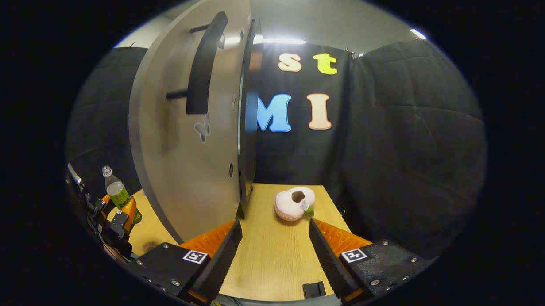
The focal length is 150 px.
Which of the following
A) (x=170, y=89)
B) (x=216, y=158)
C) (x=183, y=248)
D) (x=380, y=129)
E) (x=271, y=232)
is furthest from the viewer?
(x=380, y=129)

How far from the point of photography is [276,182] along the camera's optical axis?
90.7cm

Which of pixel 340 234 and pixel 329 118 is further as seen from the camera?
pixel 329 118

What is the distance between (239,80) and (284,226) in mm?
575

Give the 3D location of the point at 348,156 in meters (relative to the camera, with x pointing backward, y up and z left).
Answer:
(-0.858, -0.021, -0.510)

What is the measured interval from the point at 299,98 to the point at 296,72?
259mm

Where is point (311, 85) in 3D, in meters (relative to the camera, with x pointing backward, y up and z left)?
(-0.876, 0.548, -0.271)

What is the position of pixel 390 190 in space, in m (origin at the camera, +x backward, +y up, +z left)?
(-0.518, -0.212, -0.610)

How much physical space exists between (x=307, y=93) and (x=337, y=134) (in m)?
0.384

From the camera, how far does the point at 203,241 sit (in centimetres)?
8.7

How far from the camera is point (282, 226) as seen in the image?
0.464m

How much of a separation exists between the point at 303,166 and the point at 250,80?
2.232 feet

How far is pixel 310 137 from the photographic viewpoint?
2.938 ft

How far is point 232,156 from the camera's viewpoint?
0.366 metres

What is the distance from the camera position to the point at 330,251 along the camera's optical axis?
0.241ft

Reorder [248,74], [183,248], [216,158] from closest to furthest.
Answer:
[183,248]
[216,158]
[248,74]

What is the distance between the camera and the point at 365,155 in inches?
28.45

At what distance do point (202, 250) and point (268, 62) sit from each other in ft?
3.978

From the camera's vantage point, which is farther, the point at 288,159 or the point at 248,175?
the point at 288,159

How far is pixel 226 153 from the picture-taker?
306mm

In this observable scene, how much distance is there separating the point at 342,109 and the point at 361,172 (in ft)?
1.668

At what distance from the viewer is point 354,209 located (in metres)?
0.723

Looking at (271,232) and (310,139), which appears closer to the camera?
(271,232)
